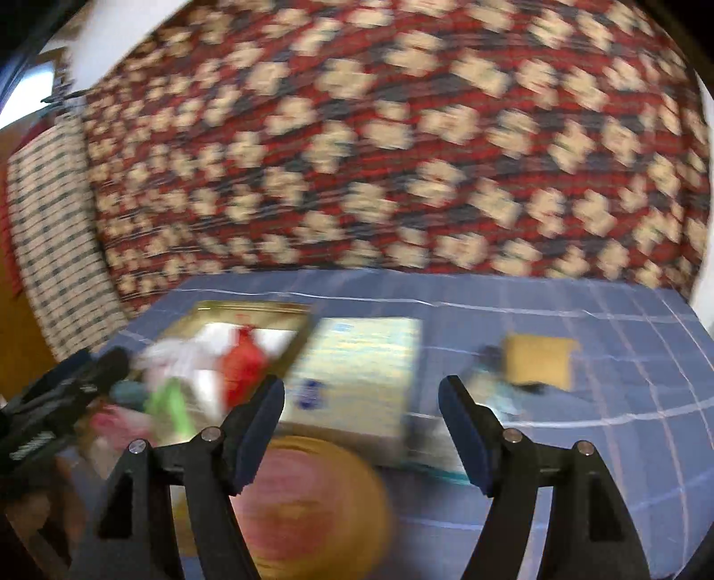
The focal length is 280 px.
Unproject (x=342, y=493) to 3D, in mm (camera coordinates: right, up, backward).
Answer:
(-9, -99, -122)

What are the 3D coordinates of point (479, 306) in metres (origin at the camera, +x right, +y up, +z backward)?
(0.161, 0.001, -0.349)

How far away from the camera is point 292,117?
34.6cm

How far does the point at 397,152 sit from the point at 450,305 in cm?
23.4

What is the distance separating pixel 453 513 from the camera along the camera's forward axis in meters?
0.138

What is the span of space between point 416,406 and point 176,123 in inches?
26.29

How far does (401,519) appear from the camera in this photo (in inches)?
5.54

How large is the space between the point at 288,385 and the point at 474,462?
6.25 inches

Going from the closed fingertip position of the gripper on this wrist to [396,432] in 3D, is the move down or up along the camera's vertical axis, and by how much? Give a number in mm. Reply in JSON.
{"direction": "down", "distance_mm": 41}

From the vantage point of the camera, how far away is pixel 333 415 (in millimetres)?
170

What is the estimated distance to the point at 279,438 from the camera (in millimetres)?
157

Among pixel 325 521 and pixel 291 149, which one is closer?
pixel 325 521

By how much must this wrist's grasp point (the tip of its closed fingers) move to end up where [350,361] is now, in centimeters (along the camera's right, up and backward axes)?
(-0.9, -0.6, -8.1)

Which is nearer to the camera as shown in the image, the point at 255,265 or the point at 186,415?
the point at 186,415

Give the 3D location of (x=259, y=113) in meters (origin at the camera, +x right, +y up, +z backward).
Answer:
(-0.169, 0.324, -0.350)

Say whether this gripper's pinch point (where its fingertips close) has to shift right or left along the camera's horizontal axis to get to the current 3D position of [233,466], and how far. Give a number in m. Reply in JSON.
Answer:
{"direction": "left", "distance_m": 0.037}

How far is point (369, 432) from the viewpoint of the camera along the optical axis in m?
0.156

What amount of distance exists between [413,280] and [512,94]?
340 mm

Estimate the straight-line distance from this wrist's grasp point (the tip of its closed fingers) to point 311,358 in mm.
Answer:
102

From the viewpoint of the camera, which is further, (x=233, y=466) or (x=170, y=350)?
(x=170, y=350)

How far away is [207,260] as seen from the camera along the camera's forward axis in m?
0.606

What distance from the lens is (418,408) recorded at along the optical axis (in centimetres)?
22.4

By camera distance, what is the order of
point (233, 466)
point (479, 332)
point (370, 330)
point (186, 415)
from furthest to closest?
point (479, 332) > point (370, 330) > point (186, 415) > point (233, 466)

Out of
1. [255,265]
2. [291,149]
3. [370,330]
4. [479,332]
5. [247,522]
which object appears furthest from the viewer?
[255,265]

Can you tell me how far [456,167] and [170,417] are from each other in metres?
0.443

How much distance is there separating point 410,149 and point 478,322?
10.23 inches

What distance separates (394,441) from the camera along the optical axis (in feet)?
0.506
